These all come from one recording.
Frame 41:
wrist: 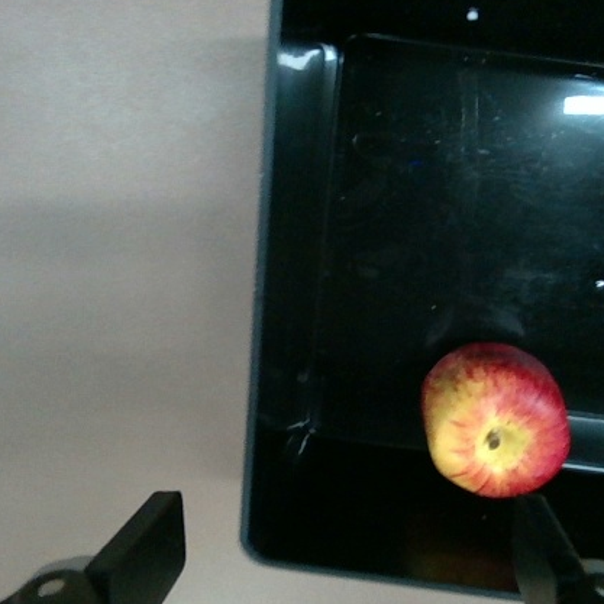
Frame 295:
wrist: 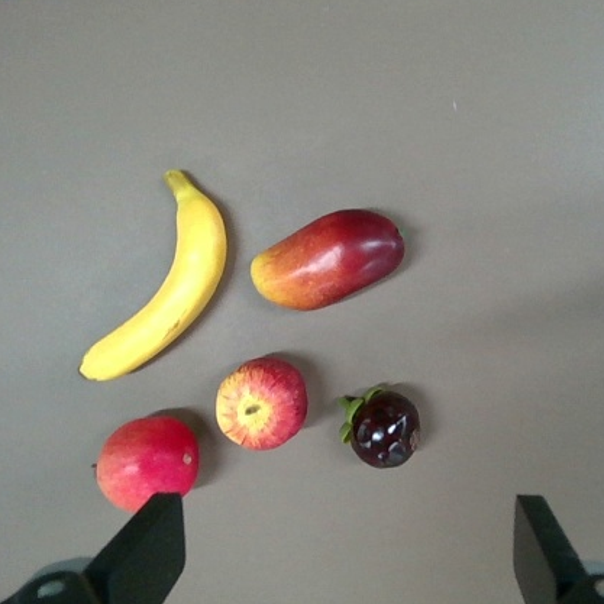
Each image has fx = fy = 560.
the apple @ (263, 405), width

Approx. 68 millimetres

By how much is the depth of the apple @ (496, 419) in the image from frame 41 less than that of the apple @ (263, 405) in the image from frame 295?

173 millimetres

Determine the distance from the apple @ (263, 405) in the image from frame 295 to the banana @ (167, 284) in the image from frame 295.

Approx. 127 millimetres

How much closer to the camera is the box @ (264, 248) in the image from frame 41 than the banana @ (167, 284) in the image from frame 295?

250 millimetres

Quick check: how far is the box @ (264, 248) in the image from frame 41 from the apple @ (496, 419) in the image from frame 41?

Approx. 130 millimetres

